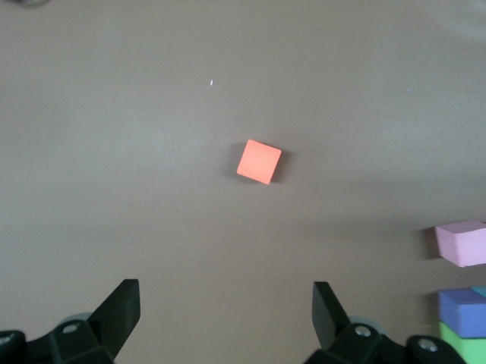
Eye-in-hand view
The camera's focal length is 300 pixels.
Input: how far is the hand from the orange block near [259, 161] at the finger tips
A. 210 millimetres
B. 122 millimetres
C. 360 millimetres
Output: C. 360 millimetres
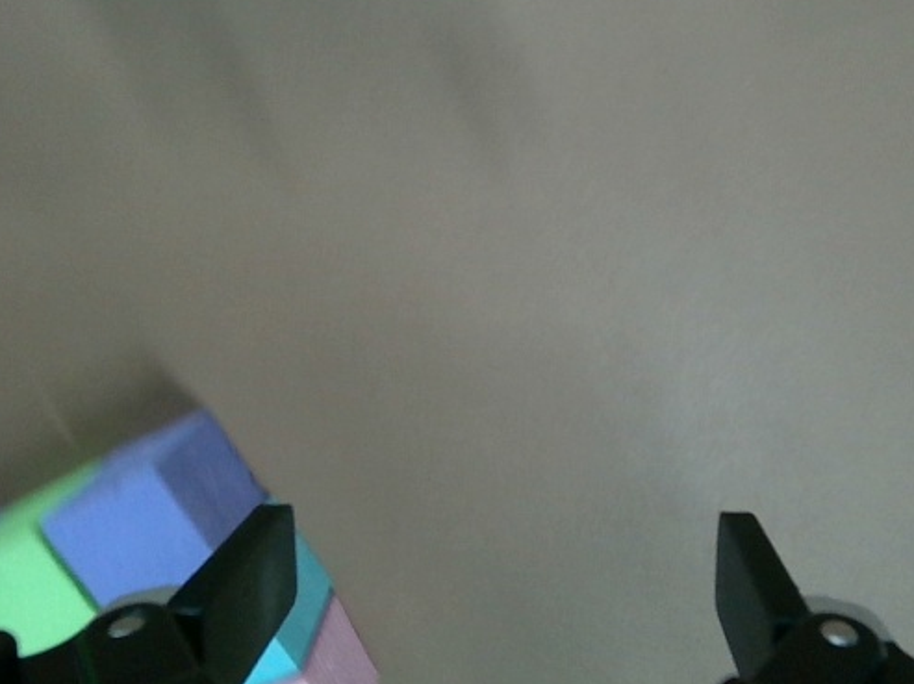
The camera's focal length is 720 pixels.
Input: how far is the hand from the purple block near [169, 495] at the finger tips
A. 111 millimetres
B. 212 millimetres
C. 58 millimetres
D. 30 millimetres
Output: B. 212 millimetres
